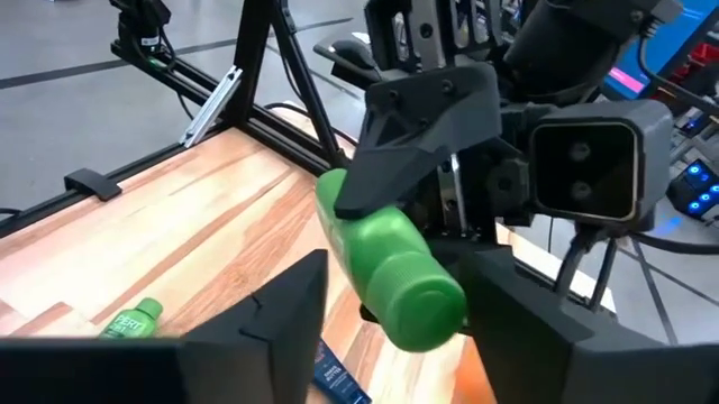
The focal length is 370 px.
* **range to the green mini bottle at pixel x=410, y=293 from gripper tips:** 22 mm
